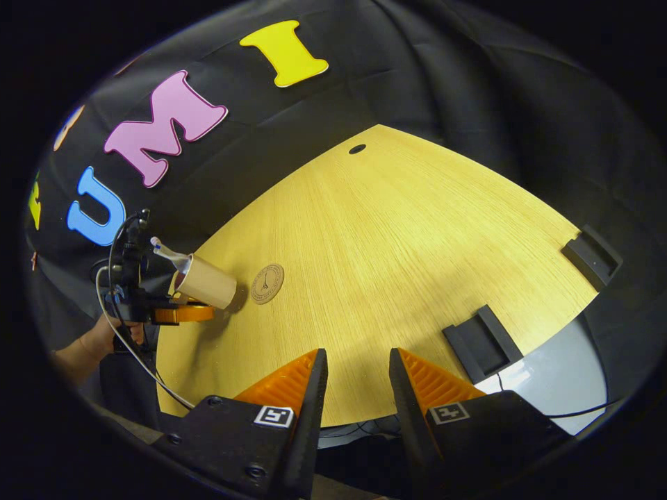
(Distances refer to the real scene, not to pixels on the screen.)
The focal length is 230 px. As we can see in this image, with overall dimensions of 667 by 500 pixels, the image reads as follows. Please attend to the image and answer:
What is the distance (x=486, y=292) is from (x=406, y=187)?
0.818 ft

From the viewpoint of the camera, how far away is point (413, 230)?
29.3cm

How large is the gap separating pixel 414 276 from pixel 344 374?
0.510 ft

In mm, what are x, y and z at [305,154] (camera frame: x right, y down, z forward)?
(-99, -367, 690)

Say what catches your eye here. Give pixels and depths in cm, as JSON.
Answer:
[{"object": "round brown coaster", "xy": [267, 283], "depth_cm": 41.0}, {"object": "cup", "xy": [206, 281], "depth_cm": 31.9}, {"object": "wooden desktop", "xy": [422, 229], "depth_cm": 28.6}]

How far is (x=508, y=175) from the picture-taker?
48.1 cm

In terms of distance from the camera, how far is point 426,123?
1.953ft

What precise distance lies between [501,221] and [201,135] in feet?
2.48

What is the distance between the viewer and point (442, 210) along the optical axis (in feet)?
0.93

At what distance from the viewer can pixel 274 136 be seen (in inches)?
23.73

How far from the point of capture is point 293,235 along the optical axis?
46.1 cm

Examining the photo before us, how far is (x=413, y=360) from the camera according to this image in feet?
0.38

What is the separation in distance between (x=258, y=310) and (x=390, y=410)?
296 millimetres

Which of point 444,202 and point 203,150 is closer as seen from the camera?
point 444,202

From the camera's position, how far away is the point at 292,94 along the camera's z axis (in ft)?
1.66

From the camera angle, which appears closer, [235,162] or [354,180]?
[354,180]

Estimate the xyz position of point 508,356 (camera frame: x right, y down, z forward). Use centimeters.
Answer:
(14.2, 9.9, 12.0)

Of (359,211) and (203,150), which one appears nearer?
(359,211)
